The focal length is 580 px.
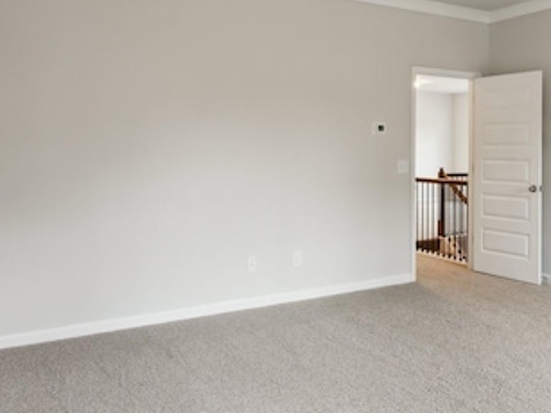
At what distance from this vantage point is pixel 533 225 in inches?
204

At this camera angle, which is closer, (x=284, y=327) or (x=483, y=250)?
(x=284, y=327)

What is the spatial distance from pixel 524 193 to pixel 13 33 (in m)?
4.35

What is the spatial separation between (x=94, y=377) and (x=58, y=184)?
140 cm

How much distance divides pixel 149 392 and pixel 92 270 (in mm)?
1344

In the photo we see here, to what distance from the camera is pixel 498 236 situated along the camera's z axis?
5597 mm

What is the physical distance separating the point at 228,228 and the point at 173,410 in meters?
1.89

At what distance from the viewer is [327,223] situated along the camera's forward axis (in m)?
5.19

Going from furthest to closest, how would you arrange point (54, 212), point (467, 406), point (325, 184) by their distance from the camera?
point (325, 184) > point (54, 212) > point (467, 406)

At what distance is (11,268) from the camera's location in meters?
4.20

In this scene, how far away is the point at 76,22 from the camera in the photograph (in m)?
4.23

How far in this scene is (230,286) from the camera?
4843 mm

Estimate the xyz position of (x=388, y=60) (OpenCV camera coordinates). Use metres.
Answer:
(1.07, -1.39, 5.32)

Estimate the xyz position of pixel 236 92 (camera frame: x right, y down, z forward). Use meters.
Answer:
(-0.30, -0.92, 4.72)

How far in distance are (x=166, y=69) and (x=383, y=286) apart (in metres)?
2.73

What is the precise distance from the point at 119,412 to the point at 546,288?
12.5ft

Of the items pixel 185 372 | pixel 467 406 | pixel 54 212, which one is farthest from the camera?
pixel 54 212

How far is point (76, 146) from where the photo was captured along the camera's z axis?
14.1ft

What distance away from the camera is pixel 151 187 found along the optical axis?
14.8ft

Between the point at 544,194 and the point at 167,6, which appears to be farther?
the point at 544,194

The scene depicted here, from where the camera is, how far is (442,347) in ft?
12.4

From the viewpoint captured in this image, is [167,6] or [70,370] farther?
[167,6]

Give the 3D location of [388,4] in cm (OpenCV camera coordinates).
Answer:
(106, -190, 523)
